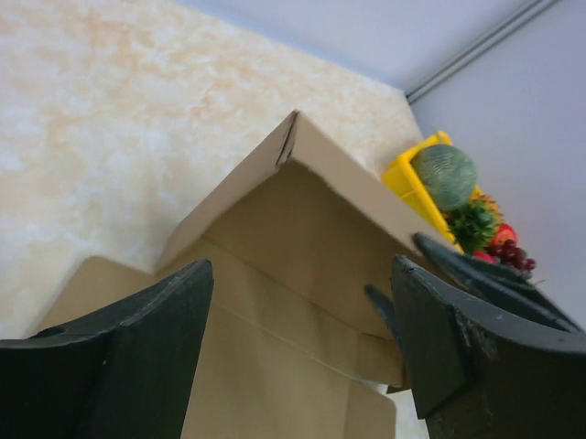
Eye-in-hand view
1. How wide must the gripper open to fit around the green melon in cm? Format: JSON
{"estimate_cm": 8.8}
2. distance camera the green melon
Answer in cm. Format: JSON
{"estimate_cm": 58.7}
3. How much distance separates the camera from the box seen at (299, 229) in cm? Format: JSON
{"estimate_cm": 31.8}
